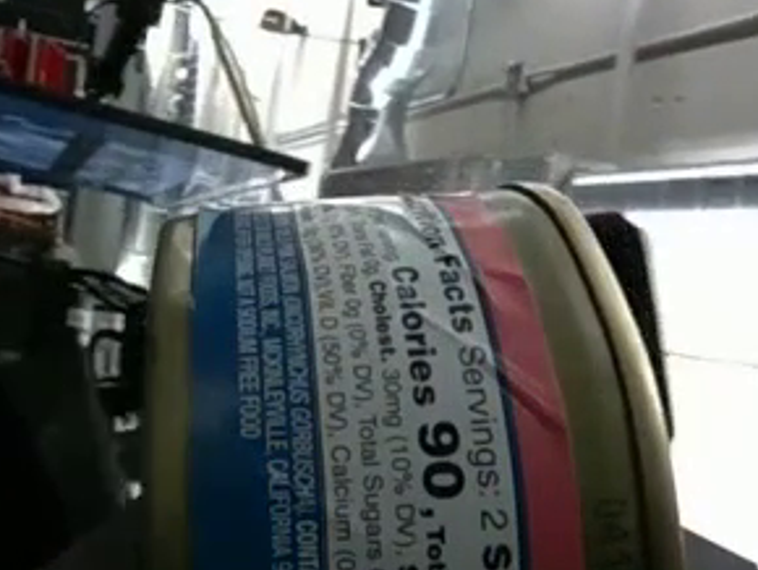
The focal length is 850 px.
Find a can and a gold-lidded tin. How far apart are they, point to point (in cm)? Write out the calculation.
Can: pixel (411, 498), depth ≈ 7.1 cm
Gold-lidded tin: pixel (521, 215), depth ≈ 8.8 cm
Offset in the image plane ≈ 3.0 cm
Depth offset = 8.8 − 7.1 = 1.7 cm
Total distance = √(offset in the image plane² + depth offset²) = √(3.0² + 1.7²) = 3.4 cm
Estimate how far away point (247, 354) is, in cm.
7.6
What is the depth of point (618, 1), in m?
2.938
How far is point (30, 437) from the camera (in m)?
0.181
